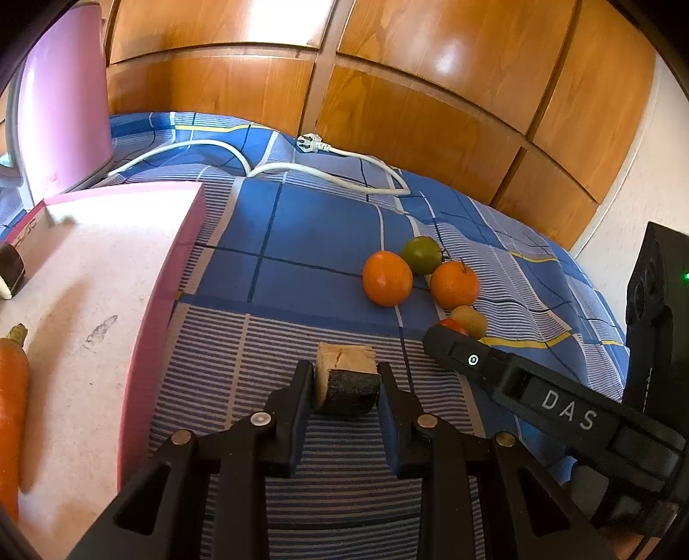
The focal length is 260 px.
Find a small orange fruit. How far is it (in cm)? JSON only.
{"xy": [386, 275], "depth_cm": 16.3}
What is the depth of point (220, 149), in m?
0.281
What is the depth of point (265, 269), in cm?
16.8
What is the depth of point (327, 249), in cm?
19.7
